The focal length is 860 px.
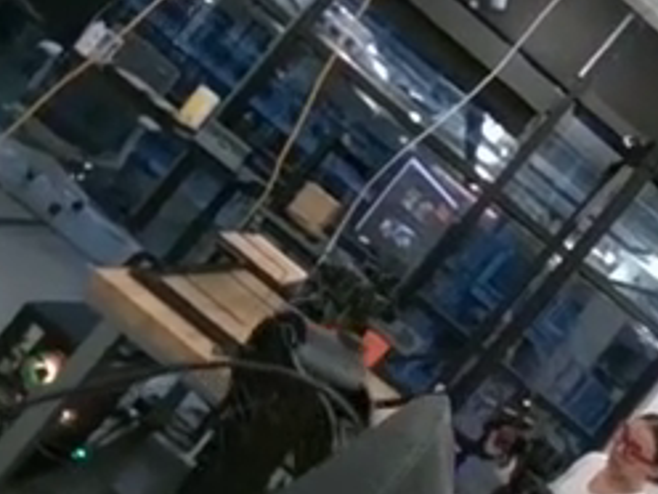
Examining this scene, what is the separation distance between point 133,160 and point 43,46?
2.172 ft

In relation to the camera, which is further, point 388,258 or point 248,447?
point 388,258

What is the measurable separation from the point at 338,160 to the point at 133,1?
4.023 feet

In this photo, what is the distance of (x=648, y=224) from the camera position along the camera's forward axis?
181.24 inches

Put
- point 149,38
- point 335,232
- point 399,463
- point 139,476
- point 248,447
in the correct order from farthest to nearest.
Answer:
1. point 149,38
2. point 335,232
3. point 139,476
4. point 248,447
5. point 399,463

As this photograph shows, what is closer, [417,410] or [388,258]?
[417,410]

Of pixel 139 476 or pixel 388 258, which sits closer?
pixel 139 476

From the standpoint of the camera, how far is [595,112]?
14.775 feet

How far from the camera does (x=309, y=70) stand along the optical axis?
14.866 feet

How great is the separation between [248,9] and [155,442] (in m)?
2.474

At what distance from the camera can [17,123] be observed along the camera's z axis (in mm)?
4690

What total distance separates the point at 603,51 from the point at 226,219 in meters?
2.213

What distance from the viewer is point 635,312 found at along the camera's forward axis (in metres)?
4.563

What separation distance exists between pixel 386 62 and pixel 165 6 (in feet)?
3.622

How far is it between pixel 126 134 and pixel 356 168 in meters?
1.172

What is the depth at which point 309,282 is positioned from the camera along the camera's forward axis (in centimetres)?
268.0

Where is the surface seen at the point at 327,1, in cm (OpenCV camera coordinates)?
(1.8, -125.2, 456.0)

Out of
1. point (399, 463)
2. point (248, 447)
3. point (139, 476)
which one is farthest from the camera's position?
point (139, 476)

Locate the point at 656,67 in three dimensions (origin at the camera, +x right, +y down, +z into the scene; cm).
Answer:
(183.5, -102.2, 461.6)

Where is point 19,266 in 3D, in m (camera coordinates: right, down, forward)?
(-1.280, 0.092, 4.098)

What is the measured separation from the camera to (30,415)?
1.968 m

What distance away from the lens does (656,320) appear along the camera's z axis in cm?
454.0

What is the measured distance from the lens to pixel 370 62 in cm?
451.7
